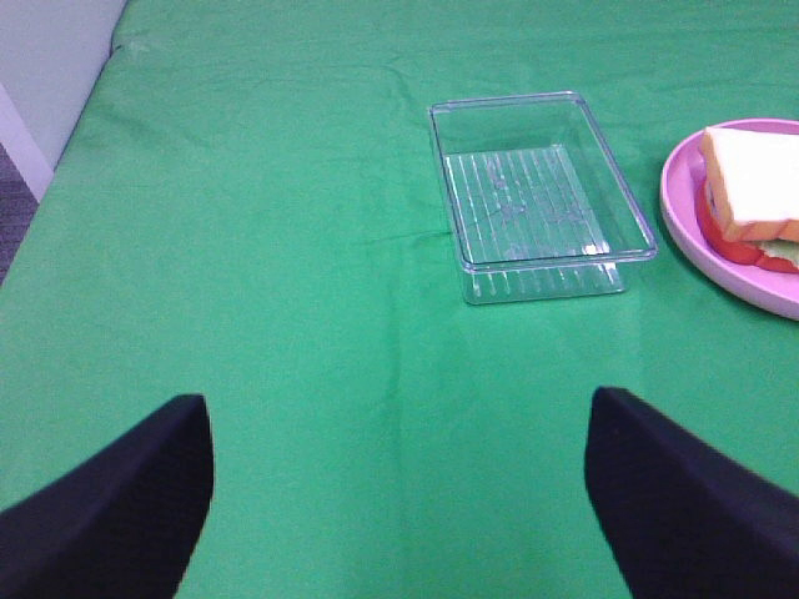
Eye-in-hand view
- lateral gap from the fingertips to the sandwich: Right: 26.2 centimetres.
- left or right from the gripper to the tray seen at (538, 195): Right.
- distance from camera to the tray: 52.2 centimetres.
- the sandwich depth value: 44.6 centimetres.
